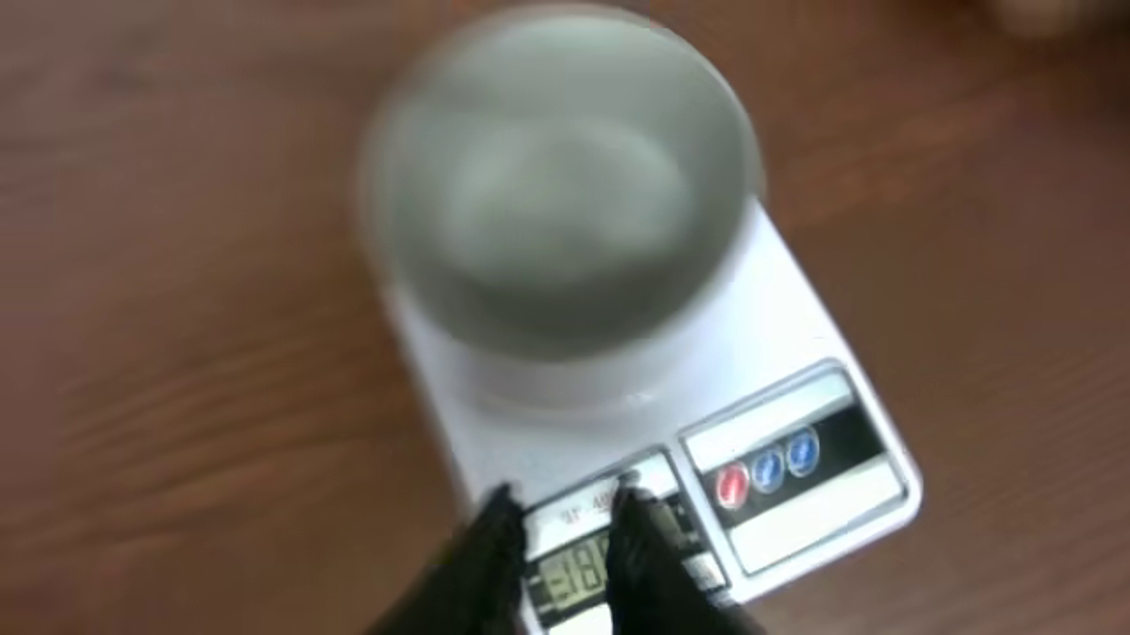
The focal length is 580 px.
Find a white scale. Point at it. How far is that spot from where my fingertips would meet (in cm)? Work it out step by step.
Where the fingertips would meet: at (563, 520), depth ≈ 9.5 cm
White scale: at (731, 411), depth ≈ 21.2 cm
Ahead = object depth − fingertip depth = 21.2 − 9.5 = 11.7 cm
Right of the fingertips ≈ 6.1 cm
Down from the fingertips ≈ 0.1 cm
Total distance = √(ahead² + right² + down²) = √(11.7² + 6.1² + 0.1²) = 13.2 cm
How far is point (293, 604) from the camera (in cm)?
22.9
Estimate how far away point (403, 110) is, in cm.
18.6
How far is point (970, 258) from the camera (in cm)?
24.2
